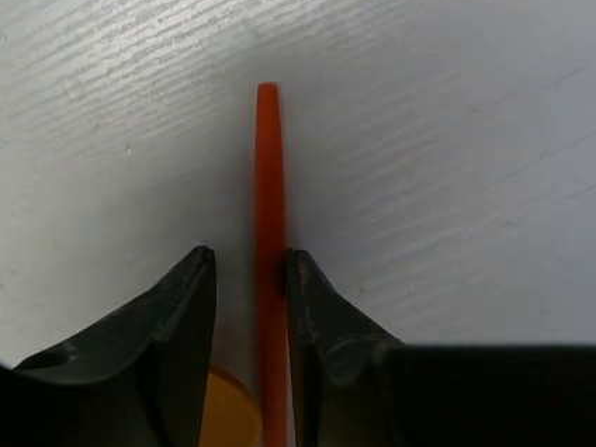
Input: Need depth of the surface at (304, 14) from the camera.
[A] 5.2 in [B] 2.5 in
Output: [A] 5.2 in
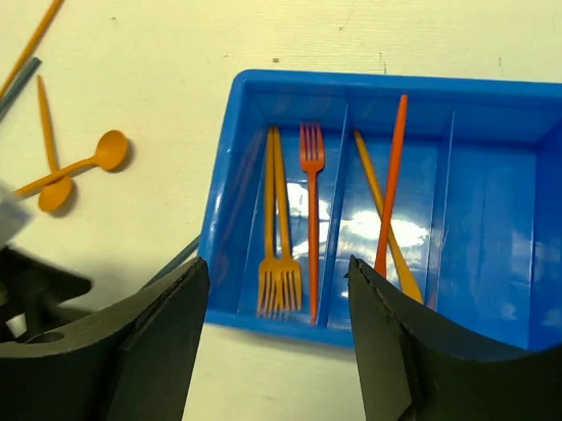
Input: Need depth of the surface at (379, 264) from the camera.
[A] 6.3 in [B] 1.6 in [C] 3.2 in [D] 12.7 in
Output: [D] 12.7 in
